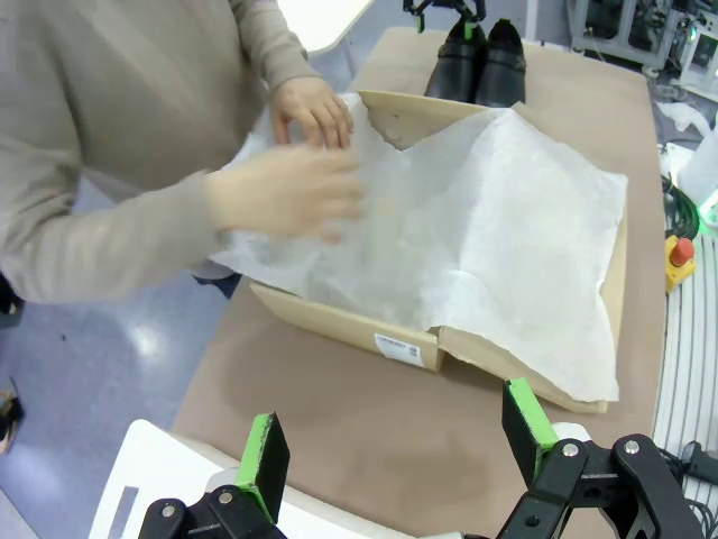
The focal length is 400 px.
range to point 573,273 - 15.3 in
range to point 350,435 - 18.2 in
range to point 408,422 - 18.0 in
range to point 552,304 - 14.9 in
